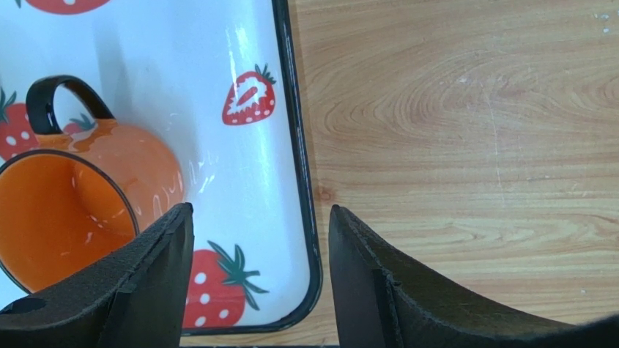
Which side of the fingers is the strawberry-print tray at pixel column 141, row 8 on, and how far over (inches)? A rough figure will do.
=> 3 in to the left
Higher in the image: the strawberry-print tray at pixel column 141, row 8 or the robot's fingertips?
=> The strawberry-print tray at pixel column 141, row 8
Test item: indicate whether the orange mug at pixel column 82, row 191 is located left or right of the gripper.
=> Left
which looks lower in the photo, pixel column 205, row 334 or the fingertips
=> Pixel column 205, row 334
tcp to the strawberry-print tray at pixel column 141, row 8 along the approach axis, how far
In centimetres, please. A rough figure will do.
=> Approx. 18 cm
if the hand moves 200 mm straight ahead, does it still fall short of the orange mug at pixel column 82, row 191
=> No
